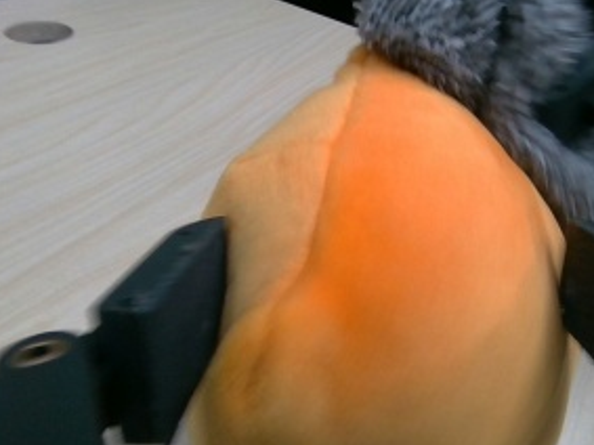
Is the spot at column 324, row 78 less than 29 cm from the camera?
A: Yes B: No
B
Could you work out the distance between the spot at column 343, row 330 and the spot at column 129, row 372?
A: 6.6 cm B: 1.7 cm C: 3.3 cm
C
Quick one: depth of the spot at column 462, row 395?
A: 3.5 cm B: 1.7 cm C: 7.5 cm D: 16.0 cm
C
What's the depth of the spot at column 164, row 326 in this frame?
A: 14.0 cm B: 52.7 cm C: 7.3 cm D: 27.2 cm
C
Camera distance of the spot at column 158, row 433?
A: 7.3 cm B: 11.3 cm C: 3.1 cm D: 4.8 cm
A
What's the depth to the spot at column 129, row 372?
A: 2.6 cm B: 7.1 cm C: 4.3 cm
B
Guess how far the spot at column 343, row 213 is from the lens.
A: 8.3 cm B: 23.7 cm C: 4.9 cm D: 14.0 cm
A
